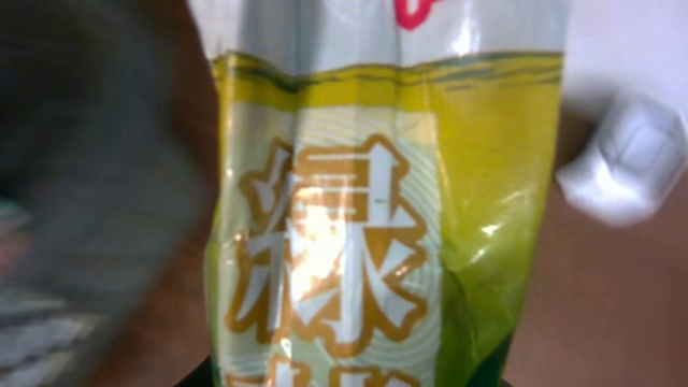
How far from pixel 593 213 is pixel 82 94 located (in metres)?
0.687

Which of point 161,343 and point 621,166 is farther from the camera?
point 621,166

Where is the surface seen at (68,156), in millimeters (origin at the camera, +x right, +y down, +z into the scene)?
(-328, -45, 409)

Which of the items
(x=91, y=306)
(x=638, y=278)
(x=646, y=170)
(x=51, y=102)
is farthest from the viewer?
(x=638, y=278)

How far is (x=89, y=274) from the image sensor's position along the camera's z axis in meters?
0.379

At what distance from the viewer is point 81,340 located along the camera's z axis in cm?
37.5

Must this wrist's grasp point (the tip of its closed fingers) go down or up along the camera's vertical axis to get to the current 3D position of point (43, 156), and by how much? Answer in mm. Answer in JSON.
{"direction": "up", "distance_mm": 78}

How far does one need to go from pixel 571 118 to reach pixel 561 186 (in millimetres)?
115

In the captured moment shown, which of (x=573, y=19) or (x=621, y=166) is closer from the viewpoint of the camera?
(x=573, y=19)

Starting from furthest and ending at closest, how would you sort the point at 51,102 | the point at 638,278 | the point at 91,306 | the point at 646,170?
the point at 638,278
the point at 646,170
the point at 51,102
the point at 91,306

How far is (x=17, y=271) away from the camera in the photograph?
0.368 m

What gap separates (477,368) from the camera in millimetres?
70

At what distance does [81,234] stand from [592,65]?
65.5 cm

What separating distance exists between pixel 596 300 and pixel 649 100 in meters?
0.275

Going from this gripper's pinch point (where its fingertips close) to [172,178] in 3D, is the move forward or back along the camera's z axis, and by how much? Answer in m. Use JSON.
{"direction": "forward", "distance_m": 0.324}

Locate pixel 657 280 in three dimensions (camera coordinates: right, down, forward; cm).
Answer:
(44.5, 12.2, 49.3)

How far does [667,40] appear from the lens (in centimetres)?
38.3

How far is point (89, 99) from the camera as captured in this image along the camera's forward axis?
1.390 ft

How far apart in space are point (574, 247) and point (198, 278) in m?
0.511

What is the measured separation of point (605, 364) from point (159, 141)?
0.645 meters

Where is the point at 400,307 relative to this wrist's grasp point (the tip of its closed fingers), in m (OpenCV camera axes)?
(0.012, -0.012, -0.028)

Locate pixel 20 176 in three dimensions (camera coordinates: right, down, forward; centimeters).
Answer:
(-37.2, -2.0, 39.6)

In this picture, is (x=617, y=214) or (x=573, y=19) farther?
(x=617, y=214)

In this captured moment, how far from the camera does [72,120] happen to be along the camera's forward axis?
416 mm

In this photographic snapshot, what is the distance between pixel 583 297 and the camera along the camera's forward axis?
47.5cm

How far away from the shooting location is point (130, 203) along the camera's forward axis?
40.2cm

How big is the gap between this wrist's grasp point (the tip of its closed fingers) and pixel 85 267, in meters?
0.406
